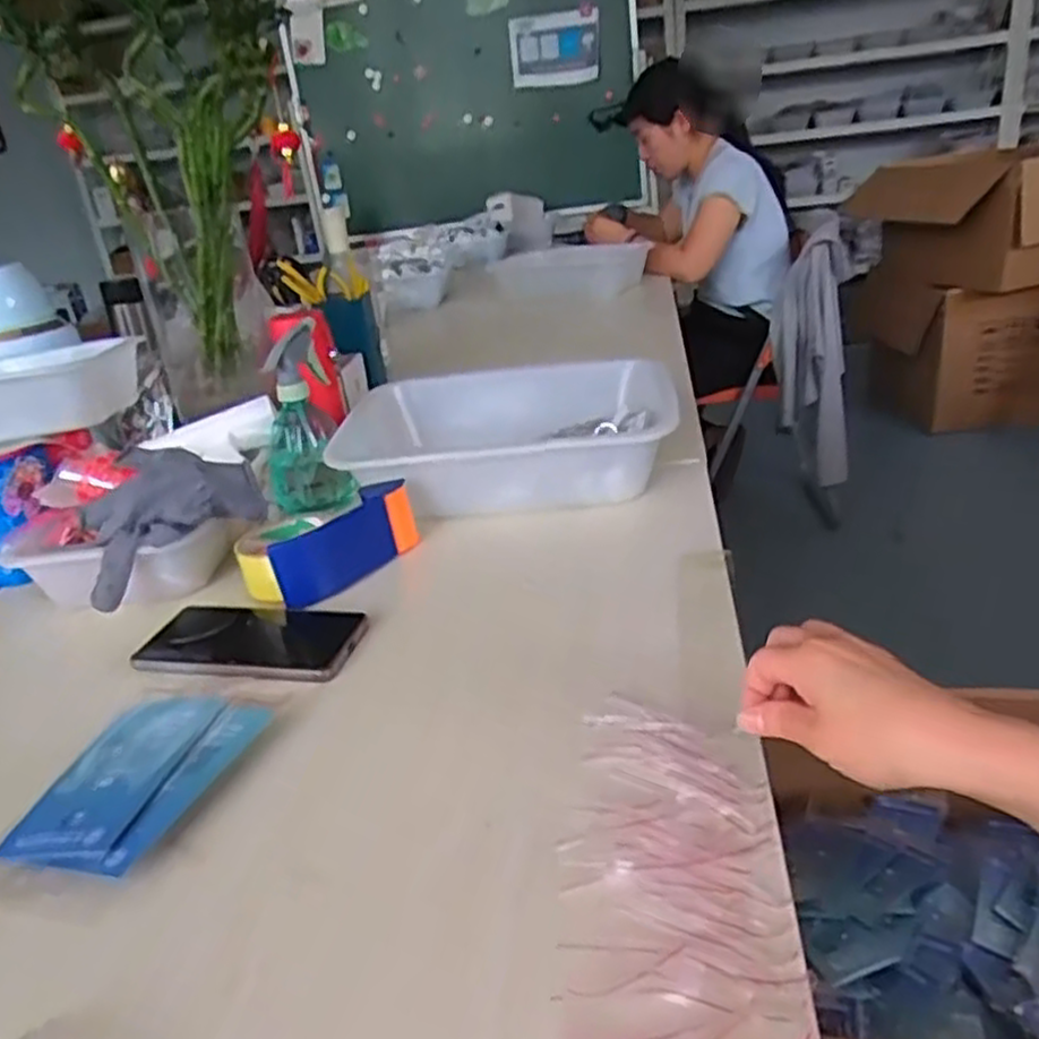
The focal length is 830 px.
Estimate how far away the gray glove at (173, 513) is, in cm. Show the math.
Opposite edges: (90, 594), (260, 488)
True size ≈ 17.6 cm
Apparent size = √((260 - 90)² + (594 - 488)²) = 200 px
Depth = focal length · true size / apparent size = 830 · 17.6 / 200 = 73.0 cm
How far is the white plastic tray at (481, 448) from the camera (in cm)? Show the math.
Opposite edges: (324, 455), (677, 427)
True size ≈ 36.8 cm
Apparent size = √((677 - 324)² + (455 - 427)²) = 354 px
Depth = focal length · true size / apparent size = 830 · 36.8 / 354 = 86.3 cm
